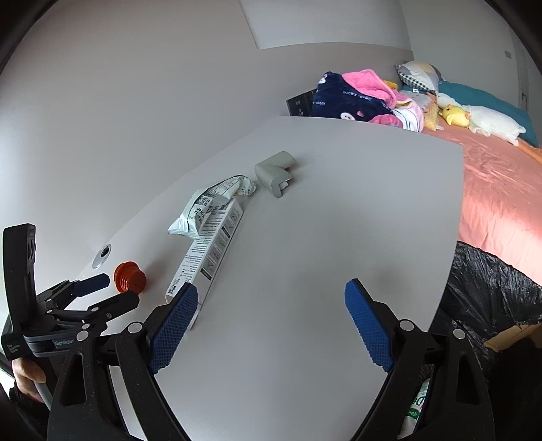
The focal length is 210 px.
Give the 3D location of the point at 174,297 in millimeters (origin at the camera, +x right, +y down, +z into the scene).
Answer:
(-48, 34, 92)

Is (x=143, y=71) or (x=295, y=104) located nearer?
(x=143, y=71)

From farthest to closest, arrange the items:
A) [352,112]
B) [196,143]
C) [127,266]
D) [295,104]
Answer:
[295,104] → [352,112] → [196,143] → [127,266]

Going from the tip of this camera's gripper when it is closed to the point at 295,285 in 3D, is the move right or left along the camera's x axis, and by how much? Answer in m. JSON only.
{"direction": "right", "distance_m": 0.020}

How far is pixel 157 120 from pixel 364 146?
1.315 feet

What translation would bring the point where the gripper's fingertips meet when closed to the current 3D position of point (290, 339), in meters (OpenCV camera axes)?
(0.014, 0.051, 0.017)

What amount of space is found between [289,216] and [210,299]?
128mm

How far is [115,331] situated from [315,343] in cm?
24.7

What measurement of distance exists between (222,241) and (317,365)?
160mm

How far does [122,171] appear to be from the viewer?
330 mm

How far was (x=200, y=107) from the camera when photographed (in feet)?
1.28

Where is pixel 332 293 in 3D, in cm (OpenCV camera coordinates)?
(5.1, 5.4, 16.3)

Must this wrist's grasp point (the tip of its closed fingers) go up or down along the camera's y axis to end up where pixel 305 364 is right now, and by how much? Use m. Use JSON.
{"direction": "down", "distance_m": 0.064}

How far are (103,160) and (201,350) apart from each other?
1.254ft

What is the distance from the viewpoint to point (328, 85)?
19.69 inches

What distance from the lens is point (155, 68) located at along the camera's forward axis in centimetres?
27.8

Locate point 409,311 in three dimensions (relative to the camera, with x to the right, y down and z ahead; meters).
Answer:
(0.109, 0.065, 0.129)

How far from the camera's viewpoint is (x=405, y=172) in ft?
0.78

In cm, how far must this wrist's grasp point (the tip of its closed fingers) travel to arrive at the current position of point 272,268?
7.0

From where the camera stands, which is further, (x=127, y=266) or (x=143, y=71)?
(x=143, y=71)

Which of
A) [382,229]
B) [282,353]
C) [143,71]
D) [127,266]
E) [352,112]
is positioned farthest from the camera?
[352,112]

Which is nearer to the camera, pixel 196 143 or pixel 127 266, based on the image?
pixel 127 266

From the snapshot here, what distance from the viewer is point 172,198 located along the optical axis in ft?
1.22

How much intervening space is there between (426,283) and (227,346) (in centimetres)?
18.0

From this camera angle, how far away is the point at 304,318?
0.16m

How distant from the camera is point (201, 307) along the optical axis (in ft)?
0.62

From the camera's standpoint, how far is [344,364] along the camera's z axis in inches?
4.73
